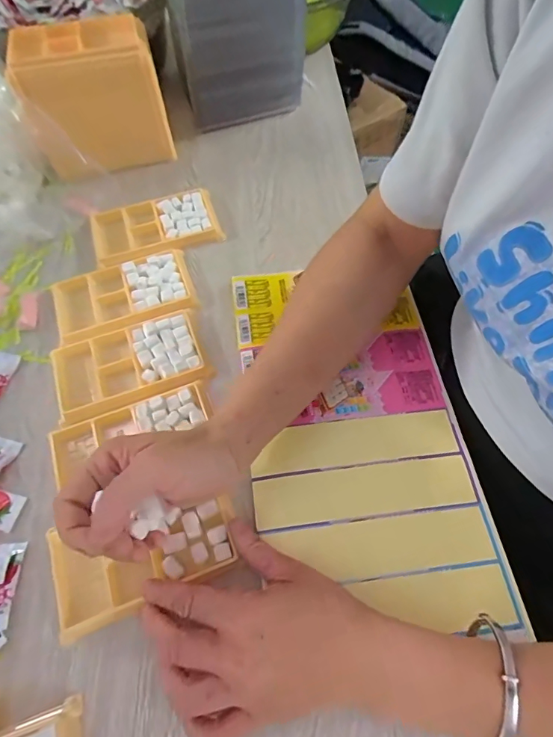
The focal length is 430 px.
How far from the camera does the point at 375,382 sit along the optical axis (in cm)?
37.8

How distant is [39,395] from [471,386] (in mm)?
391

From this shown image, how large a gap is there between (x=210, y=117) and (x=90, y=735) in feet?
2.011

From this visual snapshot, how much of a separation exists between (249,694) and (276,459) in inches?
5.89

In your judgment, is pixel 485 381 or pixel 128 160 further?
pixel 128 160

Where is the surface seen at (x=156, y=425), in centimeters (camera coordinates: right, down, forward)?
(-9.9, 4.7, 35.7)

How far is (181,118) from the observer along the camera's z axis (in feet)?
1.887

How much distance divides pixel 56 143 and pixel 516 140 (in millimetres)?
450

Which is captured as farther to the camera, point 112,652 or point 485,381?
point 485,381

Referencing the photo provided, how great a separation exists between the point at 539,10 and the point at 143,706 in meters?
0.438

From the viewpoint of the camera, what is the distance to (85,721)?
277 mm

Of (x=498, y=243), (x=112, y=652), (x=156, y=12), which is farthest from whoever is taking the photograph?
(x=156, y=12)

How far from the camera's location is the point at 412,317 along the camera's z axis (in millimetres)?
414

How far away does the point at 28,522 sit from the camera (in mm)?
336

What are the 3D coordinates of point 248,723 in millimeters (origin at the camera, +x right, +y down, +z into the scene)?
(-17, 209, 255)

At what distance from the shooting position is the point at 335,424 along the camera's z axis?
0.359m

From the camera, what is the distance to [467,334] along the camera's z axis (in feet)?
1.253

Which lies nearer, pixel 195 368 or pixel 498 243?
pixel 498 243

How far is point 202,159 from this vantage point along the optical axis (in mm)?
536

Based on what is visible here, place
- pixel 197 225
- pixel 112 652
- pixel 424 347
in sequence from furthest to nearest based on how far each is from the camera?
pixel 197 225, pixel 424 347, pixel 112 652

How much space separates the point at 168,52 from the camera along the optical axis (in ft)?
1.917

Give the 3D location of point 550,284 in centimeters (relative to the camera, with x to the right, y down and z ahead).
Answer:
(15.3, -4.7, 24.1)

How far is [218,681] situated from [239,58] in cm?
59.6
